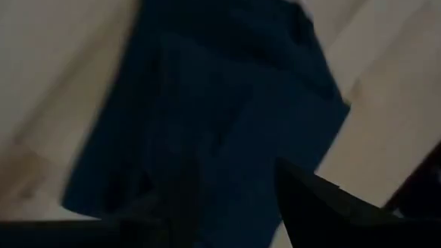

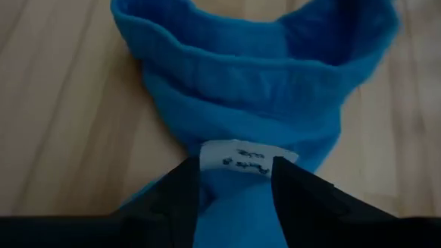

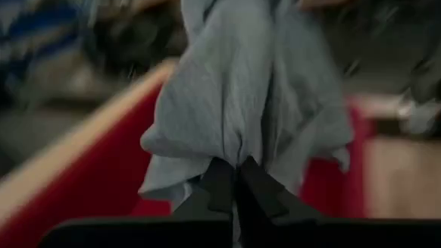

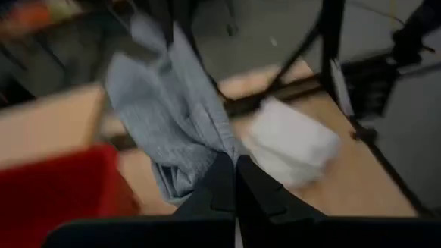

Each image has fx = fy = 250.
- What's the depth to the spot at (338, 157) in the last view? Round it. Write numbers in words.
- sixty centimetres
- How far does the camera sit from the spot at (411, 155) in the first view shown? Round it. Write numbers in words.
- twenty-eight centimetres
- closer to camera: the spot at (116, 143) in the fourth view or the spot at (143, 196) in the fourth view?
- the spot at (143, 196) in the fourth view
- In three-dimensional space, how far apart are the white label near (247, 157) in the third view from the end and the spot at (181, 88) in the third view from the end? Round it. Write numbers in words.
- six centimetres
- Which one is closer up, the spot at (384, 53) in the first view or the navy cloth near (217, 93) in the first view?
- the navy cloth near (217, 93) in the first view
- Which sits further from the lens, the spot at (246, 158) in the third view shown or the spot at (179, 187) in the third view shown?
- the spot at (179, 187) in the third view shown
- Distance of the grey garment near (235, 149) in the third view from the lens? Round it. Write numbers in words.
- ten centimetres
